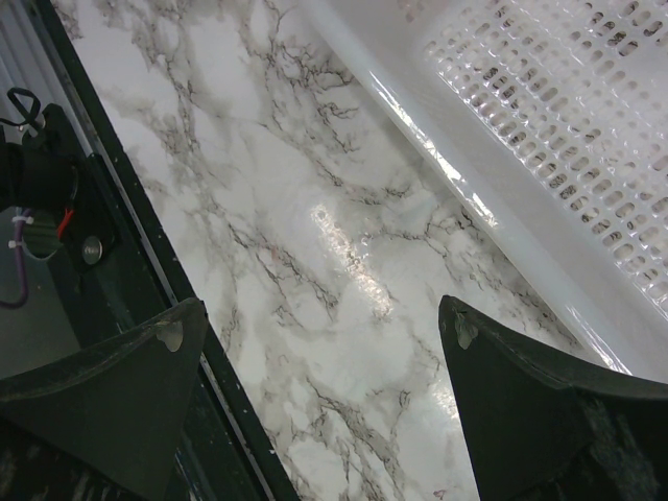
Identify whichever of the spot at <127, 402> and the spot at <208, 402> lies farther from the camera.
The spot at <208, 402>
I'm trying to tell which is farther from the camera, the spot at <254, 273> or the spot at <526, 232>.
The spot at <254, 273>
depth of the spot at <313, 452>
0.327m
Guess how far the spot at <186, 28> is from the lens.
0.400m
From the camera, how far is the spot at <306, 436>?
0.331m
